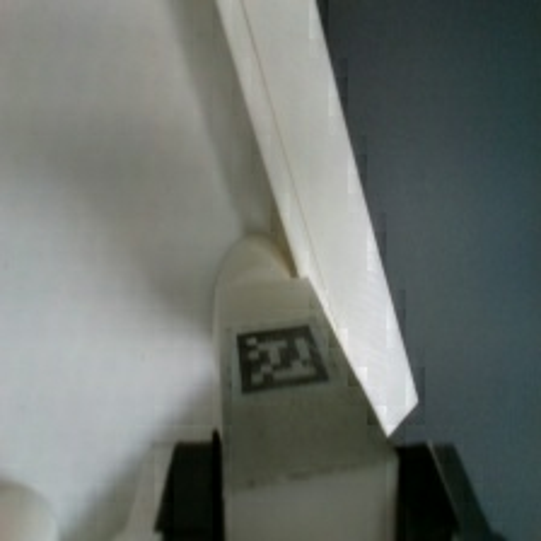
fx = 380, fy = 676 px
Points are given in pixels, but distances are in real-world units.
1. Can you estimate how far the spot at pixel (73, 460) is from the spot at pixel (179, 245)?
~67 mm
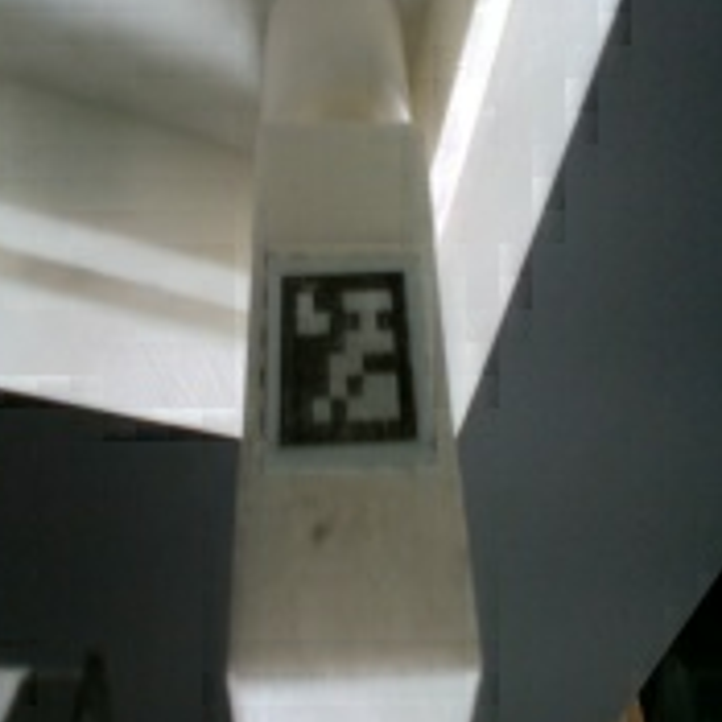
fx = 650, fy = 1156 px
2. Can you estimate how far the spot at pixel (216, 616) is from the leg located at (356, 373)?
~175 mm
